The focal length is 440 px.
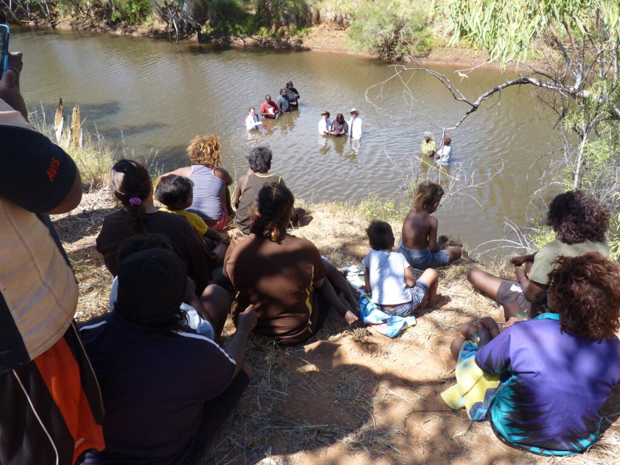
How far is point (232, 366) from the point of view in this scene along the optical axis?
198 centimetres

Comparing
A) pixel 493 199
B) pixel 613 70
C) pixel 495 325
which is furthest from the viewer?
pixel 493 199

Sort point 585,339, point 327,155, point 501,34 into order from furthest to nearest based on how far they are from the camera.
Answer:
point 327,155, point 501,34, point 585,339

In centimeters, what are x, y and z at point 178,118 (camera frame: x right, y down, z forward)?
(-406, -350, 1353)

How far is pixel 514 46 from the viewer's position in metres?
4.49

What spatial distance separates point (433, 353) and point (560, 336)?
112 centimetres

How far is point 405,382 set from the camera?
2820 mm

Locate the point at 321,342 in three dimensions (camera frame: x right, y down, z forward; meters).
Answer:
(0.08, 0.80, 3.17)

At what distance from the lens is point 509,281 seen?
12.0ft

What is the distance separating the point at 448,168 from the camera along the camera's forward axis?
1041 cm

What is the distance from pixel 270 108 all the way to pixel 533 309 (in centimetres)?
1191

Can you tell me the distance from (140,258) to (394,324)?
2114mm

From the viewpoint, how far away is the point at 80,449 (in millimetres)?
1660

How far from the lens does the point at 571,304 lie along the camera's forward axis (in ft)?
6.64

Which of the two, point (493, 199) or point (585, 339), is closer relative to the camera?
point (585, 339)

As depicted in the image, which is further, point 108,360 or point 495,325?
point 495,325

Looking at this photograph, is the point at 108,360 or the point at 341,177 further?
the point at 341,177

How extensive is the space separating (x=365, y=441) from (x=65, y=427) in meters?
1.52

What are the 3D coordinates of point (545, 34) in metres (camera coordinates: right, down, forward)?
(3.72, -3.13, 6.91)

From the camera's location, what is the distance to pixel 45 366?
1.38m

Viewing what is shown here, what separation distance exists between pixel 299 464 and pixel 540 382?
1.26 m

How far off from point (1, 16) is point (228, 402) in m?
36.0

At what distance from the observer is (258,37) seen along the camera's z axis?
81.1 ft
